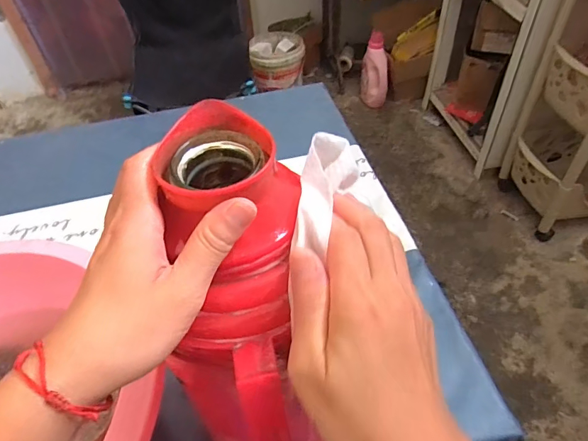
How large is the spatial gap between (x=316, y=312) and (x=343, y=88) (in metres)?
1.92

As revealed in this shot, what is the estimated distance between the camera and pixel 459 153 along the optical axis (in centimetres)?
159.5

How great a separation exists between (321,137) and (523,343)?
1.12 meters

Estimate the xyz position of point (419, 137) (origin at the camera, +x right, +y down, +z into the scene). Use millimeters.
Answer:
(497, -327, 1705)

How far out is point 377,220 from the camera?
0.792ft

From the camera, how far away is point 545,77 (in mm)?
1175

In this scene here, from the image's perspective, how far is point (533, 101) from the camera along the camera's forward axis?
4.059 feet

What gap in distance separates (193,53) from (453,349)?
1.45 meters

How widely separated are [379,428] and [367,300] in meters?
0.06

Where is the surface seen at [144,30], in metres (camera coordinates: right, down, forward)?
(-0.548, -0.695, 1.578)

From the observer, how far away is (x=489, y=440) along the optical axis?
465 mm

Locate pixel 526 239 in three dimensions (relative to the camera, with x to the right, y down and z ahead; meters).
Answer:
(0.738, 0.060, 1.366)

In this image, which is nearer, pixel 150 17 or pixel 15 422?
pixel 15 422

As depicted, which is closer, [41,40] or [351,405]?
[351,405]

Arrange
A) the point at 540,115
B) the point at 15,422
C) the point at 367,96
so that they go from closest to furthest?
1. the point at 15,422
2. the point at 540,115
3. the point at 367,96

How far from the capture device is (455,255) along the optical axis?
4.423ft

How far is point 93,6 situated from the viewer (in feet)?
5.99

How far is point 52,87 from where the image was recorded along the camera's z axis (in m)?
2.11

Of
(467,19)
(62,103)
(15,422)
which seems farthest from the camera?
(62,103)

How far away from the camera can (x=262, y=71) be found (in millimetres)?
1807

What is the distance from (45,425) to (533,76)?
53.76 inches

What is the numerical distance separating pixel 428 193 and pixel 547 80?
0.49 metres

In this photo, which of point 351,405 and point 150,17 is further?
point 150,17
